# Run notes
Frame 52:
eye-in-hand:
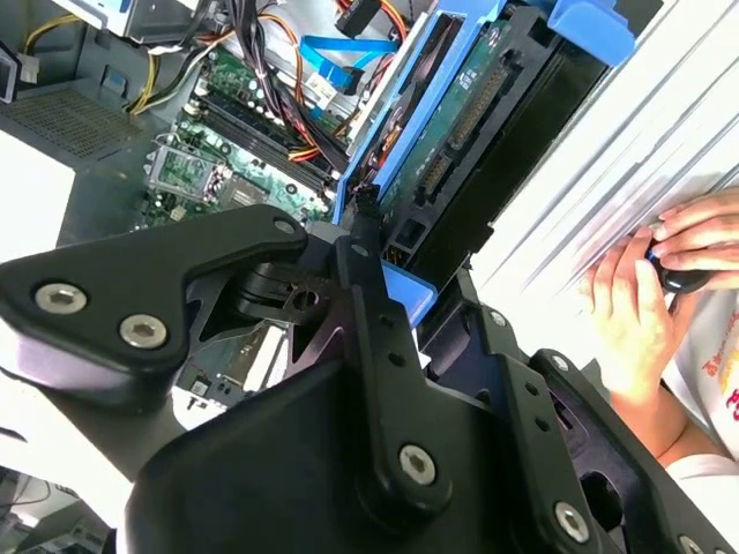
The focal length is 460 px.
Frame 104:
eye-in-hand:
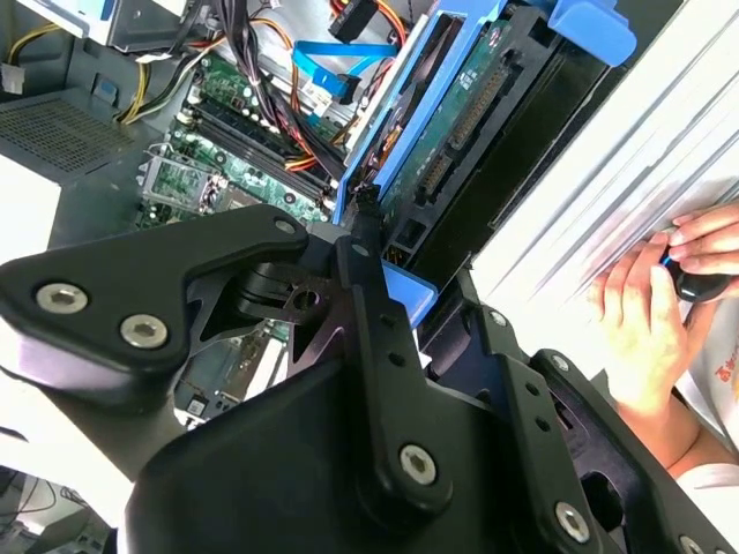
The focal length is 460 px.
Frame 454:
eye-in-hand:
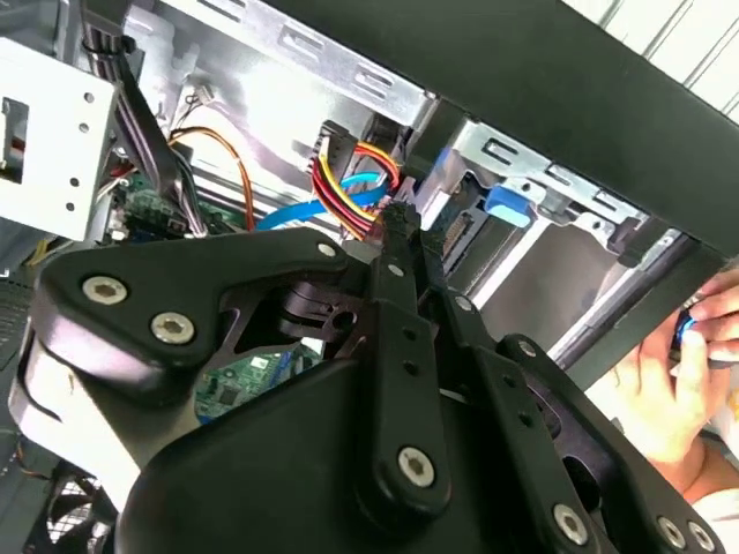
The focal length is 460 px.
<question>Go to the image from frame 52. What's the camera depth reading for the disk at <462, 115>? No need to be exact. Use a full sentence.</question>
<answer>The disk at <462, 115> is at a depth of 0.12 m.</answer>
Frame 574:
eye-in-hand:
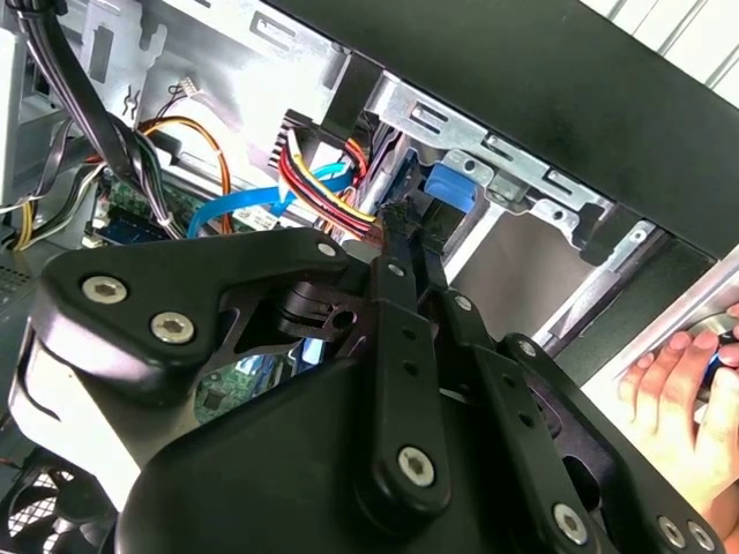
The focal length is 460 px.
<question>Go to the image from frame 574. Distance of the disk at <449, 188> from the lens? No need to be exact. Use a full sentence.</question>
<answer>The z-distance from the camera to the disk at <449, 188> is 0.15 m.</answer>
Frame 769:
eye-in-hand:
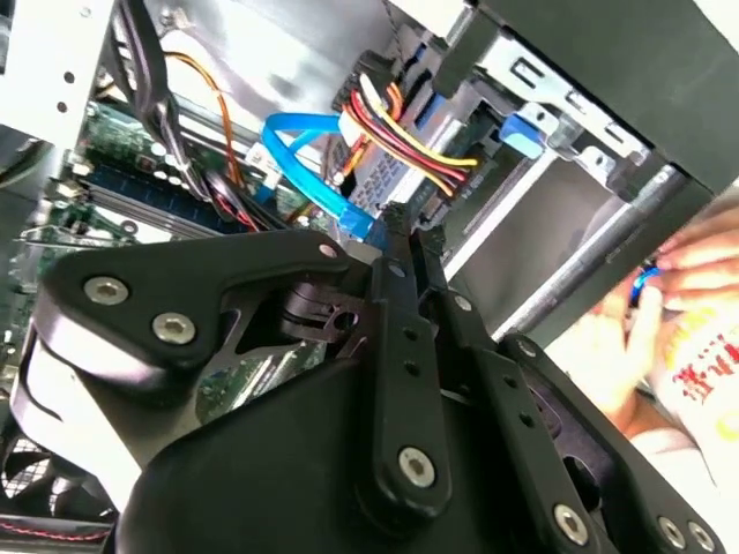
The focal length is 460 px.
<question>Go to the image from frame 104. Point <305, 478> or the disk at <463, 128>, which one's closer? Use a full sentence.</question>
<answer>Weighing the disk at <463, 128> against point <305, 478> for camera distance, the nearer is point <305, 478>.</answer>
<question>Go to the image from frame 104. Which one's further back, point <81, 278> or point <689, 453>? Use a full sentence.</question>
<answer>Given point <81, 278> and point <689, 453>, the farther one from the lens is point <689, 453>.</answer>
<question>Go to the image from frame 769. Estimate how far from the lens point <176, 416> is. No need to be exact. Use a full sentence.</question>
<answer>The range from the camera to point <176, 416> is 0.07 m.</answer>
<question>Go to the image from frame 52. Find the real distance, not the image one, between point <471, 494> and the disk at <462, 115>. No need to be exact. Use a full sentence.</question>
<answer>From point <471, 494> to the disk at <462, 115> it is 0.09 m.</answer>
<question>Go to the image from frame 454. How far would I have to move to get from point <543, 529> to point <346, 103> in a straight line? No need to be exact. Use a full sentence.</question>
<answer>The real-world distance between point <543, 529> and point <346, 103> is approximately 0.28 m.</answer>
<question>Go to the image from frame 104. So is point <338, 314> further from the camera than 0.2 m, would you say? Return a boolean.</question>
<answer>False</answer>
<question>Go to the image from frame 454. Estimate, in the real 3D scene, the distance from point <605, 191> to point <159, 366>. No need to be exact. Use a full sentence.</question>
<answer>In the real scene, point <605, 191> and point <159, 366> are separated by 0.15 m, point to point.</answer>
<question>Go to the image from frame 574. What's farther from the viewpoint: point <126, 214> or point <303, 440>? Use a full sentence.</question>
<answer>Comparing point <303, 440> and point <126, 214>, the more distant object is point <126, 214>.</answer>
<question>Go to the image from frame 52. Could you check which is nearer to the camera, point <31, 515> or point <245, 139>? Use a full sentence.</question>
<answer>Measured from the camera, the closer of point <31, 515> and point <245, 139> is point <245, 139>.</answer>
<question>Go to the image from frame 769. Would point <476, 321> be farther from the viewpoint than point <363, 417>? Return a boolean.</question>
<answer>True</answer>
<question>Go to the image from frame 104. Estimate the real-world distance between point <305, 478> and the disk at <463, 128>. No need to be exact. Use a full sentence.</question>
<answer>distance from point <305, 478> to the disk at <463, 128> is roughly 0.10 m</answer>
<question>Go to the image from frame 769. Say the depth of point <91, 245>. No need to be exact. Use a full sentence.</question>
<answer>Point <91, 245> lies at roughly 0.33 m from the camera.</answer>
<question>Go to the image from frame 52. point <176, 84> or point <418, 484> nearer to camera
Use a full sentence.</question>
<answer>From the camera's viewpoint, the closer of point <176, 84> and point <418, 484> is point <418, 484>.</answer>
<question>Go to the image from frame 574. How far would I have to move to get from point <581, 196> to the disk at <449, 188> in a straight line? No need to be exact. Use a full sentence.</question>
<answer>Going straight from point <581, 196> to the disk at <449, 188> covers 0.04 m.</answer>
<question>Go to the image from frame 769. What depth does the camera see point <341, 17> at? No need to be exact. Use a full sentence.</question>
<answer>Measured from the camera, point <341, 17> is 0.28 m away.</answer>
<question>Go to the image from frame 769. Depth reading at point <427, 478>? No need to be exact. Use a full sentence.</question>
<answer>Point <427, 478> is at a depth of 0.06 m.</answer>
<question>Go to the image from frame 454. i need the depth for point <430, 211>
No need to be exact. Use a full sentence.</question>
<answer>The camera is separated from point <430, 211> by 0.18 m.</answer>
